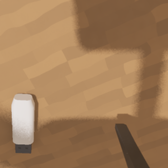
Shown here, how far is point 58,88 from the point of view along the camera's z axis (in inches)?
6.01

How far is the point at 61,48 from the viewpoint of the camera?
139 mm

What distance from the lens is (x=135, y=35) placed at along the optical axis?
0.14 m

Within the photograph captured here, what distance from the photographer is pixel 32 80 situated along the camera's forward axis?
5.79 inches

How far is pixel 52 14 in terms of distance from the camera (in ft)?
0.42

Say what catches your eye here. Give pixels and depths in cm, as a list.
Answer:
- USB stick [23,122]: 15.1 cm

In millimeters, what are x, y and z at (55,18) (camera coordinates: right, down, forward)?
(-16, -37, 129)

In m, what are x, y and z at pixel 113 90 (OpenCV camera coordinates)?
(0.020, 0.005, 0.159)

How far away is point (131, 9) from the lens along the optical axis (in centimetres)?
13.3

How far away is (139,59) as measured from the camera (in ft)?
0.49

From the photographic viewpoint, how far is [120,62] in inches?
5.85
